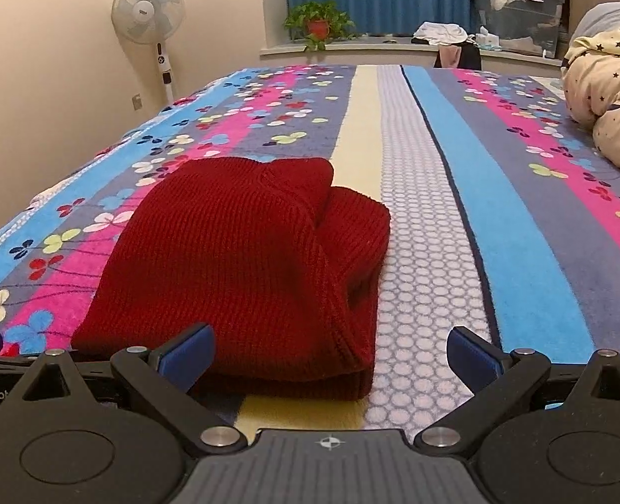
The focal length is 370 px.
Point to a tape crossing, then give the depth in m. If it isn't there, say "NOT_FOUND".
NOT_FOUND
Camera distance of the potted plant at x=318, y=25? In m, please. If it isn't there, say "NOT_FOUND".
It's 2.04 m away.
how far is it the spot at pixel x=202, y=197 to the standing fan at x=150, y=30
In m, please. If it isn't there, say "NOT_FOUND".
They're about 2.01 m apart.
